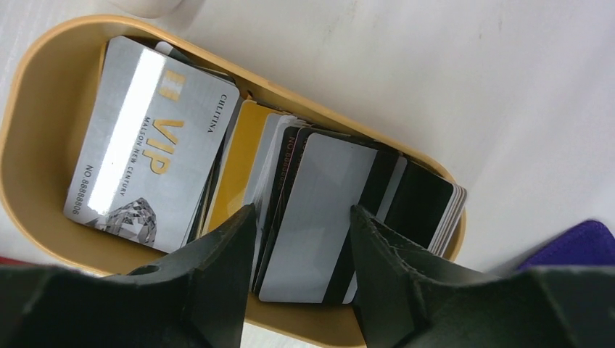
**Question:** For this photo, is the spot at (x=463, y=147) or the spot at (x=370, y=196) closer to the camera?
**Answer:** spot at (x=370, y=196)

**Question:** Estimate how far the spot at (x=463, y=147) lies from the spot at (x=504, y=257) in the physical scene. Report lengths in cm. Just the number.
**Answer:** 7.9

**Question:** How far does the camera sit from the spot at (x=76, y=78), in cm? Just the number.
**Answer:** 13.2

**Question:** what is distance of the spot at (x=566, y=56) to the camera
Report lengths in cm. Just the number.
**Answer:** 16.6

